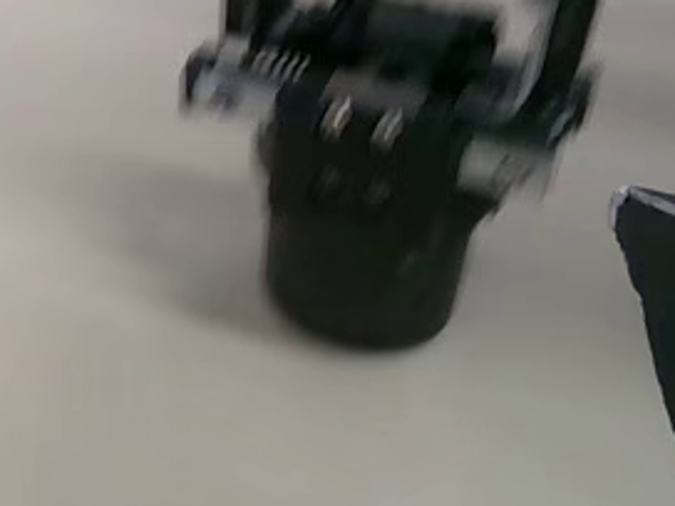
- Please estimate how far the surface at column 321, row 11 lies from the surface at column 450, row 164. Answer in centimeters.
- 4.7 centimeters.
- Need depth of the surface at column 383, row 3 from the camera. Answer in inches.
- 8.6 inches.
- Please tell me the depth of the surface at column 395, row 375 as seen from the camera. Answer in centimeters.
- 23.0 centimeters.
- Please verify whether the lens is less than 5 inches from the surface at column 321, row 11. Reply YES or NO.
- NO.
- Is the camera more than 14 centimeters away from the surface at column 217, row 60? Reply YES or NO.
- YES.
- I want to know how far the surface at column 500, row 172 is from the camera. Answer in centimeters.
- 19.3 centimeters.
